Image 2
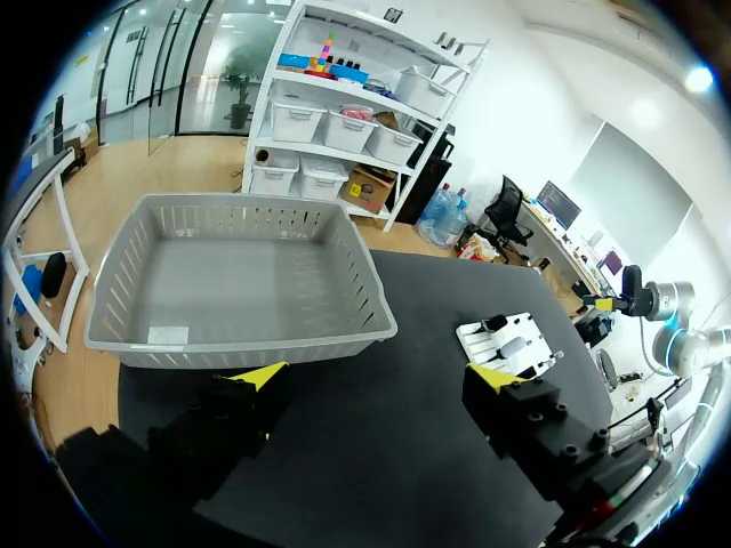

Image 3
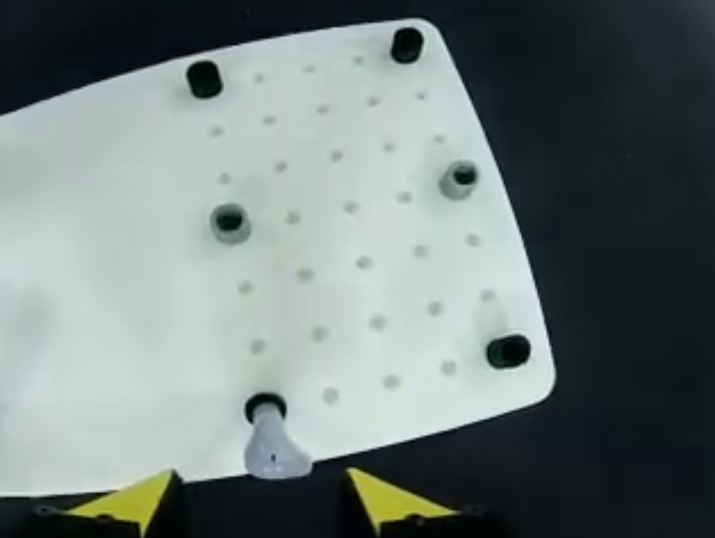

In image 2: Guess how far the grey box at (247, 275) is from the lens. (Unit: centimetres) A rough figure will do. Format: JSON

{"estimate_cm": 31}

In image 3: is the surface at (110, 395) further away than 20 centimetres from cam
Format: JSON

{"estimate": false}

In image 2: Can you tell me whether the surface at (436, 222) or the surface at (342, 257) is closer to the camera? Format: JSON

{"estimate": "surface at (342, 257)"}

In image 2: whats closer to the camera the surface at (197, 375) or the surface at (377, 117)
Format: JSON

{"estimate": "surface at (197, 375)"}

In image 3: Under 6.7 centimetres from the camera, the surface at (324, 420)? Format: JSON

{"estimate": false}

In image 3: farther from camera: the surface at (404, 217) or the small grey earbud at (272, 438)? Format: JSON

{"estimate": "surface at (404, 217)"}

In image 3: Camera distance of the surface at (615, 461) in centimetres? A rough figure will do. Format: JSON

{"estimate_cm": 16}

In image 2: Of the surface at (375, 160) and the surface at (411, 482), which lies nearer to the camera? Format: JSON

{"estimate": "surface at (411, 482)"}

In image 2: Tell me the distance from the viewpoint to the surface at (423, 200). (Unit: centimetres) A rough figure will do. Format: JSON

{"estimate_cm": 203}

